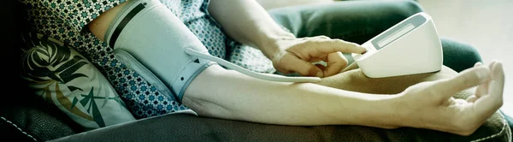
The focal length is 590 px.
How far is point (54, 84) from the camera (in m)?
0.788
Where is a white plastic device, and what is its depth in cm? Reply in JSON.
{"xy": [403, 50], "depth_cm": 71.6}
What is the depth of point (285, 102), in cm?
70.6
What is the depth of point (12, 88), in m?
0.780
